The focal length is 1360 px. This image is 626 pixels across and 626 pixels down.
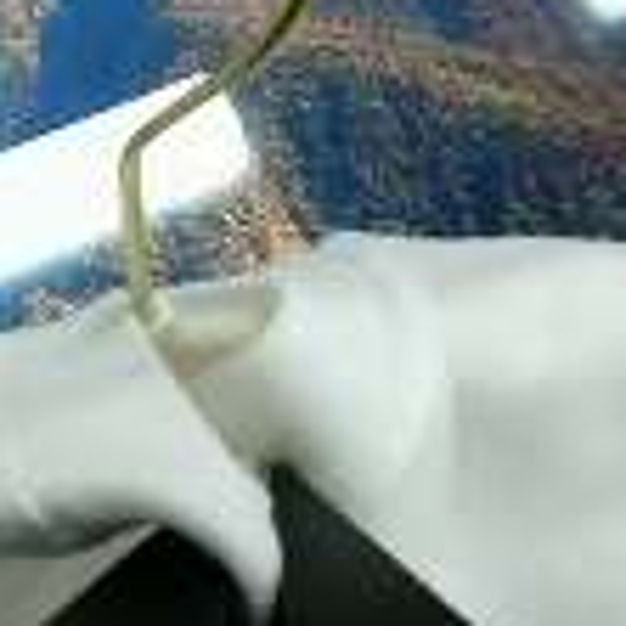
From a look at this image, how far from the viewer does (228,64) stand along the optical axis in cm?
65.8

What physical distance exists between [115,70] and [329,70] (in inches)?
4.34

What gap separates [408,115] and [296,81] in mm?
60

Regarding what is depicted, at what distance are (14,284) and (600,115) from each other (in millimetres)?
327

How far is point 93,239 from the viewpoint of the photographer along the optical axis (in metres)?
0.609

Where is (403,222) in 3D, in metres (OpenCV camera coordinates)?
(0.044, -0.044, 0.666)

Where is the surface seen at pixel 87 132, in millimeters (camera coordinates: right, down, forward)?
(-106, -85, 630)

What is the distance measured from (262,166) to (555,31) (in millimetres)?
195

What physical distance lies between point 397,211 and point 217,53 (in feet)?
0.390

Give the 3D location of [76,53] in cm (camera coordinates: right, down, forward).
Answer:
(-11.4, -12.5, 64.5)

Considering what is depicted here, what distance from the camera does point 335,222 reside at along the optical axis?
655 mm

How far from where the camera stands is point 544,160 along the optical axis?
2.308ft

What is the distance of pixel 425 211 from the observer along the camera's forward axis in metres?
0.671

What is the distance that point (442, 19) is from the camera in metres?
0.719

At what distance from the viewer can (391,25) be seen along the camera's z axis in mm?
708

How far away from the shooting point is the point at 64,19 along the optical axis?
650 millimetres

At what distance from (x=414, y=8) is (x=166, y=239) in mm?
198

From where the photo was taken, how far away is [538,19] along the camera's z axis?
738 millimetres
